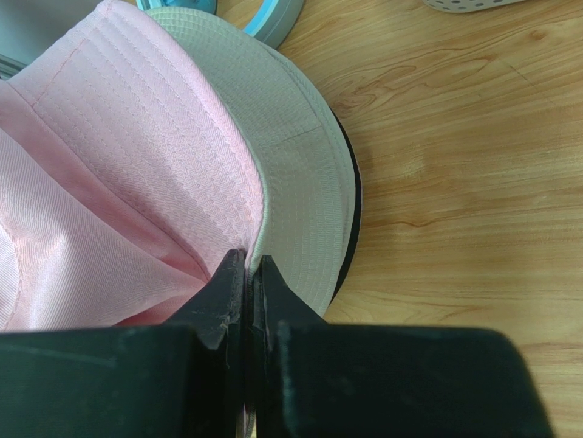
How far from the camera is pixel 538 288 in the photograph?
0.261 m

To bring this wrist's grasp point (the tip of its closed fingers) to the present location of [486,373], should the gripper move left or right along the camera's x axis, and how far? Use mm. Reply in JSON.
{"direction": "right", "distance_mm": 31}

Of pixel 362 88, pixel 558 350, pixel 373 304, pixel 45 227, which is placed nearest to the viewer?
pixel 45 227

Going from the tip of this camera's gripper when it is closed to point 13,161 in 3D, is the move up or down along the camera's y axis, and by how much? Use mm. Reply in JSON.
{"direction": "up", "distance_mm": 40}

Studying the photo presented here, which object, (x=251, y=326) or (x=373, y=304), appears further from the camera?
(x=373, y=304)

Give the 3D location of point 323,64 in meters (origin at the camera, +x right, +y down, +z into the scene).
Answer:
(0.030, -0.147, 0.377)

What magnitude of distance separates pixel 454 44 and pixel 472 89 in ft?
0.138

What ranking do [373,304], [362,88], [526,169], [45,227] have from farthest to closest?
[362,88] > [373,304] > [526,169] > [45,227]

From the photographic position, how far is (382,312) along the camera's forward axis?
312mm

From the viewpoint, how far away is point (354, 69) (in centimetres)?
35.8

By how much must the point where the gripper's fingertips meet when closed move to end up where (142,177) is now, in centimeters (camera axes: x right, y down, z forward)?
(-5.2, -3.5, 2.0)

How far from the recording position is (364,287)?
0.323 m

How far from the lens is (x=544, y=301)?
25.8 cm

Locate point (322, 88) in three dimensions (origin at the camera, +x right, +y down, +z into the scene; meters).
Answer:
(0.028, -0.124, 0.375)

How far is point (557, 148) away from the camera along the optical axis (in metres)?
0.267

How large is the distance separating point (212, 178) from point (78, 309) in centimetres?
7.6

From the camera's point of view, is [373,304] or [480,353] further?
[373,304]

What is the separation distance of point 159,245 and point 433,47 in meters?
0.273

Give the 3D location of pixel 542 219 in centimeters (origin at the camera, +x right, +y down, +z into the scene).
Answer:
(16.0, 0.0, 26.5)

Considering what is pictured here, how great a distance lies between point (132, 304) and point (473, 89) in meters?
0.278

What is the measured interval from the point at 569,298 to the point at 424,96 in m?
0.172

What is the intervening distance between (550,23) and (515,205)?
0.411ft

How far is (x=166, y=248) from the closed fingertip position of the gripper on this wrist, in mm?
46

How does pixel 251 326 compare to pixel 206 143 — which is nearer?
pixel 251 326

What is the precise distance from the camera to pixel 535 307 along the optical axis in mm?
260

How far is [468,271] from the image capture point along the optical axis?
284 mm

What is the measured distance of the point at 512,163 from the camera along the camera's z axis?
27.9cm
